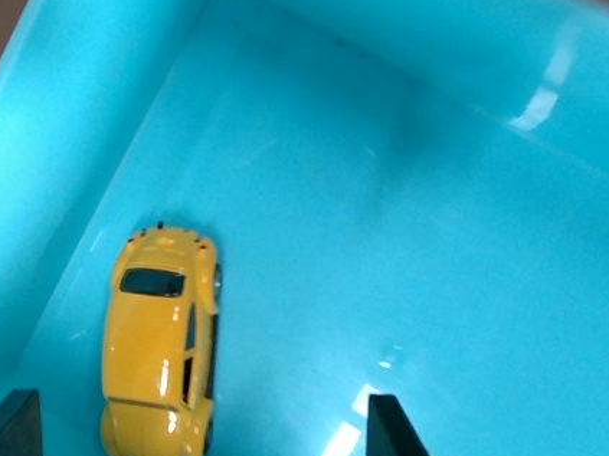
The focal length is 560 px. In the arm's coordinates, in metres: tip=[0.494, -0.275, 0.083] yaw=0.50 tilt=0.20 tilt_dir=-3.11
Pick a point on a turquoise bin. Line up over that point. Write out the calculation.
Turquoise bin: at (435, 154)
Going straight down, the gripper lands at: (254, 330)
Error right in the picture ≈ 0.079 m
Error up in the picture ≈ 0.078 m
Picture right, in the arm's axes = (cos(yaw), sin(yaw)) = (cos(0.50), sin(0.50)) = (0.878, 0.479)
Picture up, in the arm's axes = (-sin(yaw), cos(yaw)) = (-0.479, 0.878)
Move = error right × picture right + error up × picture up = 0.079 × (0.878, 0.479) + 0.078 × (-0.479, 0.878) = (0.032, 0.106) m
Goal = tip + move = (0.494, -0.275) + (0.032, 0.106) = (0.526, -0.169) m
Length of the move = √(0.032² + 0.106²) = 0.111 m
Lined up to begin with (within 0.02 m)? 0.111 ≥ 0.02, so no
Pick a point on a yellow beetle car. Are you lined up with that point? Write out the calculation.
Yellow beetle car: at (166, 281)
Going straight down, the gripper lands at: (254, 330)
Error right in the picture ≈ -0.032 m
Error up in the picture ≈ 0.027 m
Picture right, in the arm's axes = (cos(yaw), sin(yaw)) = (cos(0.50), sin(0.50)) = (0.878, 0.479)
Picture up, in the arm's axes = (-sin(yaw), cos(yaw)) = (-0.479, 0.878)
Move = error right × picture right + error up × picture up = -0.032 × (0.878, 0.479) + 0.027 × (-0.479, 0.878) = (-0.041, 0.008) m
Goal = tip + move = (0.494, -0.275) + (-0.041, 0.008) = (0.453, -0.267) m
Length of the move = √((-0.041)² + 0.008²) = 0.042 m
Lined up (within 0.02 m)? 0.042 ≥ 0.02, so no
